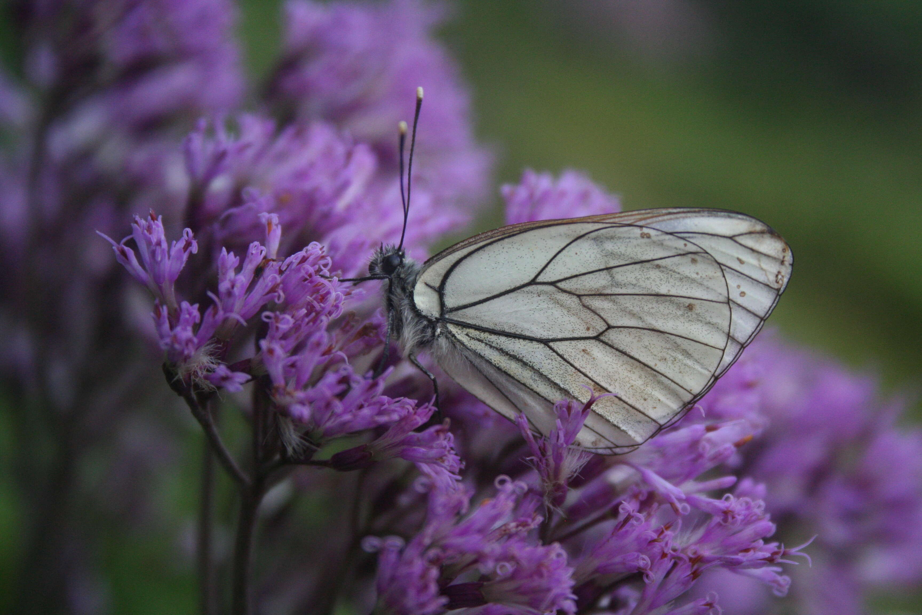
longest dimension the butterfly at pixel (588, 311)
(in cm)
roughly 3.3 cm

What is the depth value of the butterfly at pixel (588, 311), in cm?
roughly 9.2 cm

